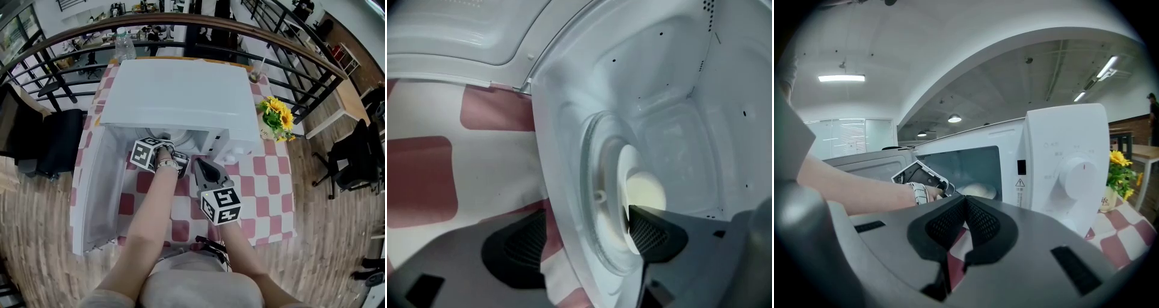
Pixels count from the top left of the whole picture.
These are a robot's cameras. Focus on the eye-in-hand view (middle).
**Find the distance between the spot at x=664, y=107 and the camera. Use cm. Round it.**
20 centimeters.

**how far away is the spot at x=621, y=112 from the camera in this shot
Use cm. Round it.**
21 centimeters.

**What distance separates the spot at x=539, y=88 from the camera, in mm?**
90 millimeters.

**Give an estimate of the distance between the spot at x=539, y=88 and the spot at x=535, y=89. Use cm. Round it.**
1 centimeter.

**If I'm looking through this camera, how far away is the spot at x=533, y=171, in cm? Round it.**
10 centimeters.

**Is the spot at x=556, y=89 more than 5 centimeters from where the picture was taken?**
Yes.

